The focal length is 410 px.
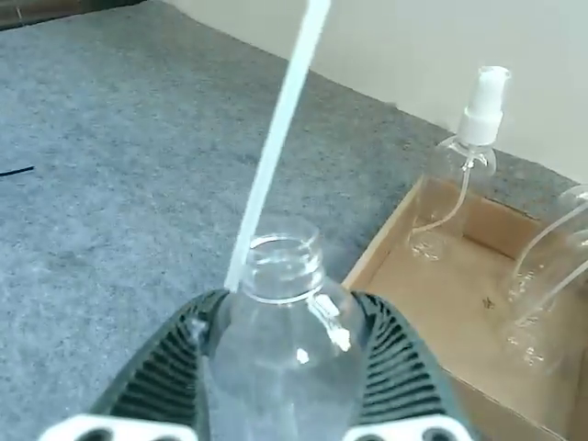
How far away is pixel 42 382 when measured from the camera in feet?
0.733

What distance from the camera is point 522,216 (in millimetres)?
306

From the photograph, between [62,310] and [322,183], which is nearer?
[62,310]

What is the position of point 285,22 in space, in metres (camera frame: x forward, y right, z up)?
(0.542, -0.026, 0.259)

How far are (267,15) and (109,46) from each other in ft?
0.688

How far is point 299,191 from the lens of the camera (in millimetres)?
363

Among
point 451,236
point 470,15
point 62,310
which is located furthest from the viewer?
point 470,15

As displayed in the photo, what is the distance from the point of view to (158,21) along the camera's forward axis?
2.030 feet

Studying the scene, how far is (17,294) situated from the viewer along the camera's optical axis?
0.856ft

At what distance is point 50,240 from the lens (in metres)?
0.296

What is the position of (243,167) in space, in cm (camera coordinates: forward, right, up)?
(38.0, -5.6, 4.9)

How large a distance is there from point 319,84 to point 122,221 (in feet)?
1.014

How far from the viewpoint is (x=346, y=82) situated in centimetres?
52.4

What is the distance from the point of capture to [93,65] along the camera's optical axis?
19.50 inches

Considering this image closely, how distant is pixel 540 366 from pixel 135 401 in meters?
0.263

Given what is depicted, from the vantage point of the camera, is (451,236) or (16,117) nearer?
(451,236)

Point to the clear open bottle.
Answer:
[277,354]

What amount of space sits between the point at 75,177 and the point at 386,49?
348 mm
